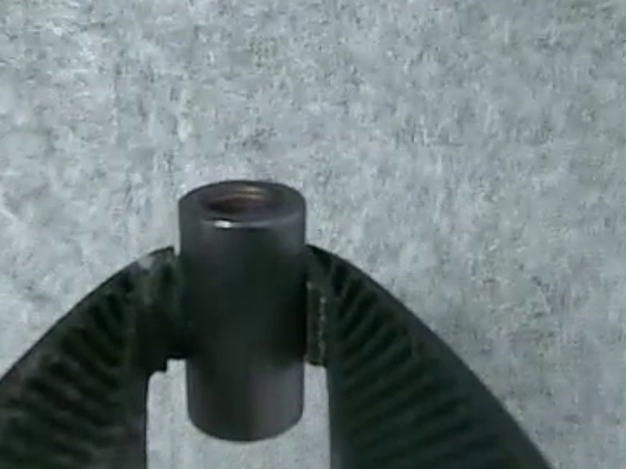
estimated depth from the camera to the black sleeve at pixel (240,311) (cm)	12.6
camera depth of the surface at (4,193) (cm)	21.3
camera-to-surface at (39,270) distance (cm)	22.1
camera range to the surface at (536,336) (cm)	25.0
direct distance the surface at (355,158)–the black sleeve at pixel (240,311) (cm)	10.7
